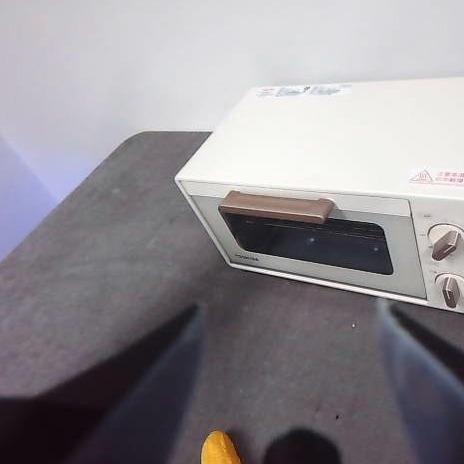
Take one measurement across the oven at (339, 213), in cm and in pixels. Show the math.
True size ≈ 26.8 cm
Edge pixels: (325, 285), (365, 83)
Size in the image = √((365 − 325)² + (285 − 83)²) = 206 px
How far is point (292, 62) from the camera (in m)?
0.81
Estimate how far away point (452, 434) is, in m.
0.09
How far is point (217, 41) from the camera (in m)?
0.84
